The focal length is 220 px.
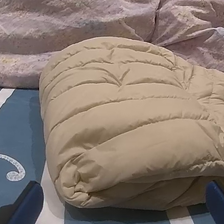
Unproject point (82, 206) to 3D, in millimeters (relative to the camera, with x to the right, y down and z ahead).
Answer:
(-26, 80, 174)

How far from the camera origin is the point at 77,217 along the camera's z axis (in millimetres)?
183

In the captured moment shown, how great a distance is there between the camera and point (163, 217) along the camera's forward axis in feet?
0.65

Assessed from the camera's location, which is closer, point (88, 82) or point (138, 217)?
point (138, 217)

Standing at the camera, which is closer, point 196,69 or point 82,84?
point 82,84

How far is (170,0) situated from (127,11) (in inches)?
4.90

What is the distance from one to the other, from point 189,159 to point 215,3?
1.445 feet

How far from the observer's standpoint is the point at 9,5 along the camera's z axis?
15.60 inches

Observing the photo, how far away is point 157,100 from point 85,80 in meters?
0.09

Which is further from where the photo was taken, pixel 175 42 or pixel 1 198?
pixel 175 42

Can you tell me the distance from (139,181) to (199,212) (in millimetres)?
97

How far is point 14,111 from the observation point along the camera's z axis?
33.6 cm

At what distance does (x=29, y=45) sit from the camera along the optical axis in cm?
41.6

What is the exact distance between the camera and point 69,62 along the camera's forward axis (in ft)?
0.98

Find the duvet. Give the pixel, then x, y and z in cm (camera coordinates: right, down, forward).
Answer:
[41, 17], at (-14.8, -19.7, 40.9)

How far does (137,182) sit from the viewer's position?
0.595 feet

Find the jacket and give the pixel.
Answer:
(143,124)

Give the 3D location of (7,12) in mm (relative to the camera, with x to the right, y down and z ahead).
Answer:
(-226, -216, 400)

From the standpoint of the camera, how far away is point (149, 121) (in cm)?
19.3
